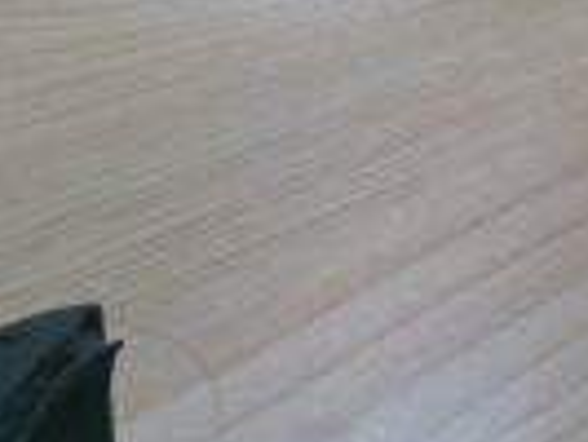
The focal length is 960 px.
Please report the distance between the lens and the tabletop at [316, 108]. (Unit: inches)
8.3 inches

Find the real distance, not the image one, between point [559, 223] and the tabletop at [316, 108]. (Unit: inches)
2.3 inches

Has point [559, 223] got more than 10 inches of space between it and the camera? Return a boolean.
false

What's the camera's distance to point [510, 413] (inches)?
6.7 inches

